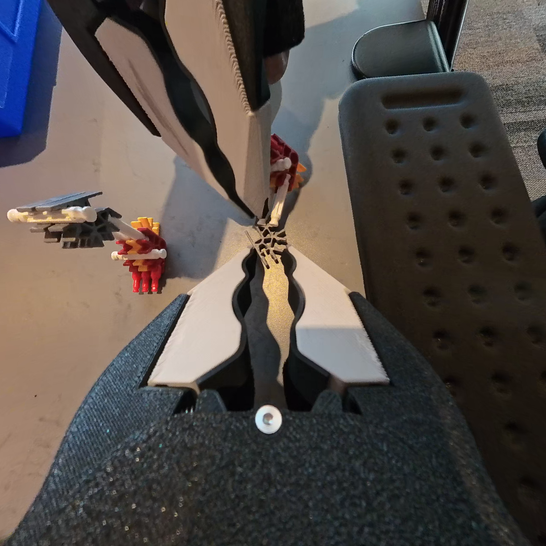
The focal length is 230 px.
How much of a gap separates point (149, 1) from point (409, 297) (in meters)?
0.176

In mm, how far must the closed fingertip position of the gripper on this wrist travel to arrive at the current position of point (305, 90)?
134

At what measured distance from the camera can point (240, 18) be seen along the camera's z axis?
0.071m

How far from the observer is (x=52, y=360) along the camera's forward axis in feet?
0.490

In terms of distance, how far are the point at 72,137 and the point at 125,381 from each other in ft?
0.735

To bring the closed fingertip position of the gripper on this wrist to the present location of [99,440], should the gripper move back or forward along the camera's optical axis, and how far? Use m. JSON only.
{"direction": "back", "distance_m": 0.100}

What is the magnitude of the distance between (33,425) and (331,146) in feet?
0.884

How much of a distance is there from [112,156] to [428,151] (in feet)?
0.742

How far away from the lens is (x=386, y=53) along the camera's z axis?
0.176 m

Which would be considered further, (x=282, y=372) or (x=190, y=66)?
(x=282, y=372)

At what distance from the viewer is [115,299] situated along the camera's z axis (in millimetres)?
156

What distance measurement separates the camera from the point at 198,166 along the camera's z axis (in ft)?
0.407

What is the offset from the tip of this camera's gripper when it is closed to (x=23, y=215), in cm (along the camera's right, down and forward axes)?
(-9.9, -0.7, -6.0)

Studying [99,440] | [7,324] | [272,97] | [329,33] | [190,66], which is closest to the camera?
[99,440]

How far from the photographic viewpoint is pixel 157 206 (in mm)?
169

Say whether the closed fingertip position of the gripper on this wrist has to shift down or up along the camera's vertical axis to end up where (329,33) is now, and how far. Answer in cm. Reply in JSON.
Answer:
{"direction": "up", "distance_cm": 18.5}

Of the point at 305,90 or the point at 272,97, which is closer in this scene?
the point at 272,97

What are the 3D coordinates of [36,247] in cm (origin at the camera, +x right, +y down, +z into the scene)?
(-17.3, -1.9, 16.8)

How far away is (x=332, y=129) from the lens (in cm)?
17.2

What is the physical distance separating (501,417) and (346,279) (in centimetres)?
9.6

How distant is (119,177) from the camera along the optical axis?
0.176m

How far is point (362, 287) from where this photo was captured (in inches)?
5.75

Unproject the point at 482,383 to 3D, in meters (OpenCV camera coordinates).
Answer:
(0.102, 0.054, 0.112)

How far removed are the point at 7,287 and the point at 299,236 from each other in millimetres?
209

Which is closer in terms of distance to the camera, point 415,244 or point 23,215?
point 23,215

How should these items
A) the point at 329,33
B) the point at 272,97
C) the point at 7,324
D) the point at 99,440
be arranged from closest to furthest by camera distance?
the point at 99,440 → the point at 272,97 → the point at 7,324 → the point at 329,33

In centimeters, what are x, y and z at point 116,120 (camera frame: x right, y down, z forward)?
(-12.8, -12.5, 18.8)
